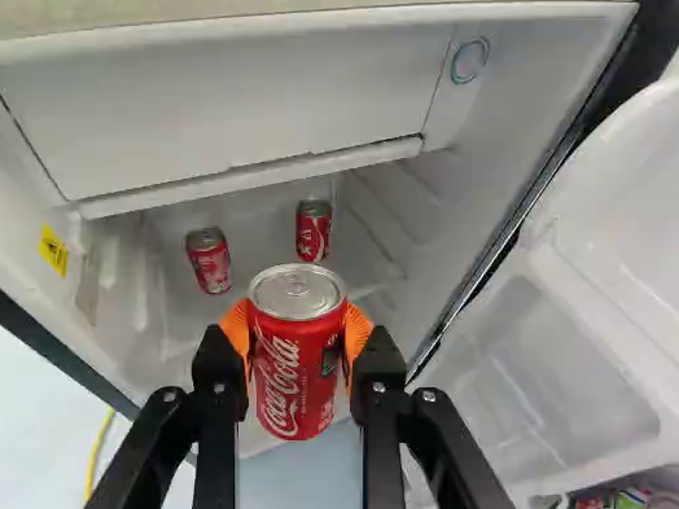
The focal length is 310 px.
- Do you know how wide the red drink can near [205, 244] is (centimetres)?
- I'd put it at 5.3 cm.
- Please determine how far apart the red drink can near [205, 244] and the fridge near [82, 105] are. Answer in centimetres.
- It comes to 25.6 cm.
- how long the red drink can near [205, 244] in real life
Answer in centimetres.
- 10.3 cm or so.
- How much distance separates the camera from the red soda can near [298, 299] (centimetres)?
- Somewhere near 17.6 cm.
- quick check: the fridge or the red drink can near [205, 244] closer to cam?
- The fridge, I think.
